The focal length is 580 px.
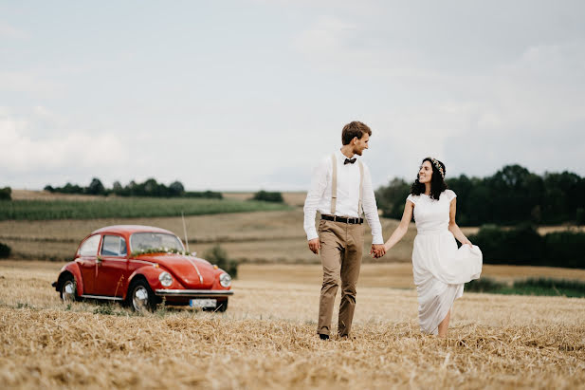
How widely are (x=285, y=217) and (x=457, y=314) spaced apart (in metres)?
49.1

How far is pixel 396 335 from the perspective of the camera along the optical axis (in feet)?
23.8

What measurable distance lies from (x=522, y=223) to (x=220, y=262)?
20786 mm

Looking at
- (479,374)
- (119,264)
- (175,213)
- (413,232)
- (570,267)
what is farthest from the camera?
(175,213)

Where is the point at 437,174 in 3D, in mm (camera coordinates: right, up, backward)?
(1862, 268, -7430)

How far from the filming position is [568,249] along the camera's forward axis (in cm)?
3616

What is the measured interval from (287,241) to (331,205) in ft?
143

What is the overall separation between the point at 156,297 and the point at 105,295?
5.20 feet

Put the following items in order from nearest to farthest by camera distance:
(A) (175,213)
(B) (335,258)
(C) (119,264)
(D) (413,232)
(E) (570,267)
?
1. (B) (335,258)
2. (C) (119,264)
3. (E) (570,267)
4. (D) (413,232)
5. (A) (175,213)

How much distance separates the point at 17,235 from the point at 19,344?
1547 inches

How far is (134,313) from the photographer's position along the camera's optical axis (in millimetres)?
9391

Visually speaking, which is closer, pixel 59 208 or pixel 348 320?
pixel 348 320

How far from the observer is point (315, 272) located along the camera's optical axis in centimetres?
3762

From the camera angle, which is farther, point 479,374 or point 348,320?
point 348,320

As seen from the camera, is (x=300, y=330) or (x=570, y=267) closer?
(x=300, y=330)

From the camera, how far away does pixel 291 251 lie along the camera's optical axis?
45.2m

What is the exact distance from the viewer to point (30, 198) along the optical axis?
52750mm

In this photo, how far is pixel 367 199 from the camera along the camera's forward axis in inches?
285

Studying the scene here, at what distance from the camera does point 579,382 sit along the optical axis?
485cm

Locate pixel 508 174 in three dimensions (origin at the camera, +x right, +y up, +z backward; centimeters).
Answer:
(1759, 170, -4709)

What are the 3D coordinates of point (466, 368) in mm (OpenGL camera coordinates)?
(1579, -1570, -5238)

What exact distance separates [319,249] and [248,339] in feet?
4.47

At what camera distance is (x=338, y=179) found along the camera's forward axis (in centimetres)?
691
